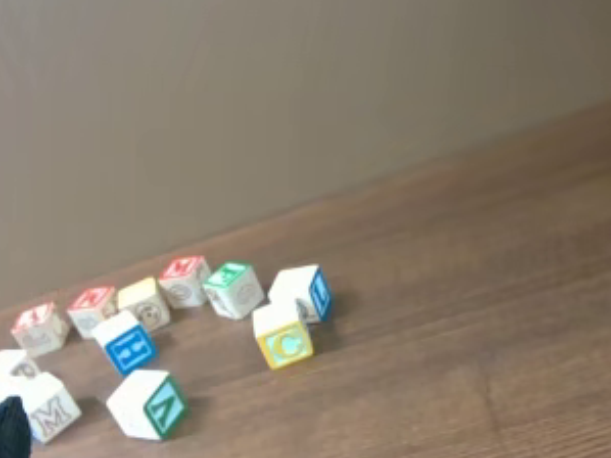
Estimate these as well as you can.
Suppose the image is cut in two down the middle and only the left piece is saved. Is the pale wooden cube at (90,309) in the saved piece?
yes
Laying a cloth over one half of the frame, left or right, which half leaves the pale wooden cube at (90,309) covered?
left
